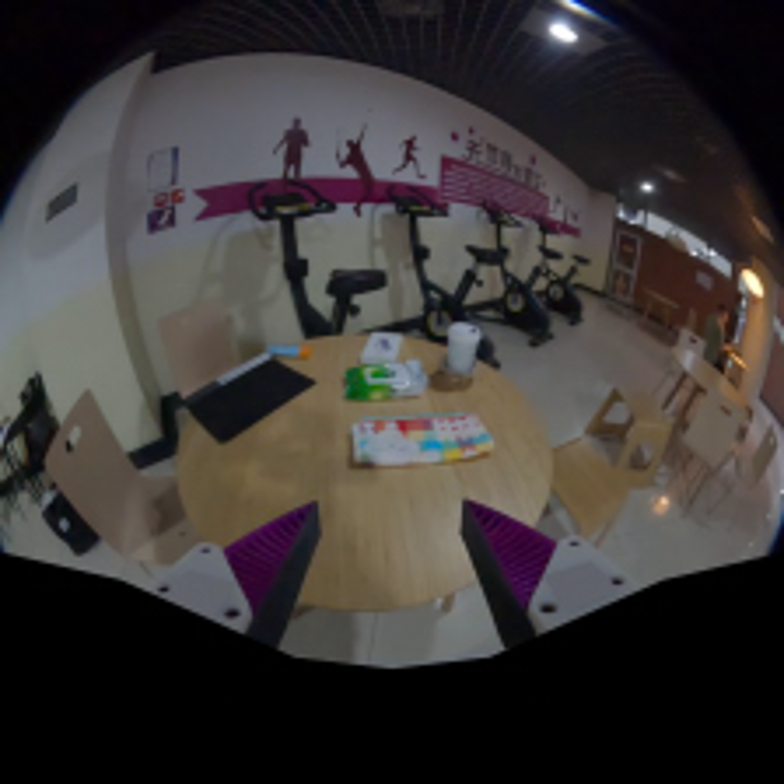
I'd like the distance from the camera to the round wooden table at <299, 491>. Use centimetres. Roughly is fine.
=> I'd say 53 centimetres.
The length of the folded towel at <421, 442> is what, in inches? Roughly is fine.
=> Roughly 12 inches at its longest.
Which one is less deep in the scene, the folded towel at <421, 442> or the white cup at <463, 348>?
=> The folded towel.
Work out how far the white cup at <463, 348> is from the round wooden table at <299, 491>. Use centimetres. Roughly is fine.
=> Just about 54 centimetres.
